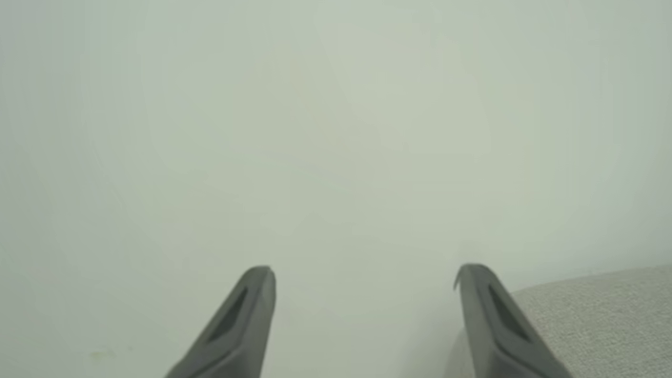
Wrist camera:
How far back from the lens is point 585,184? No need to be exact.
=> 50 cm.
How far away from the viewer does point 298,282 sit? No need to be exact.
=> 55 cm.
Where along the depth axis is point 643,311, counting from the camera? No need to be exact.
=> 32 cm.
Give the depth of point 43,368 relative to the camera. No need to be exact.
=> 59 cm.
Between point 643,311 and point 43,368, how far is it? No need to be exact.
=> 67 cm.
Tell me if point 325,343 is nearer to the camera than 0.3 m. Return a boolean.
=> False
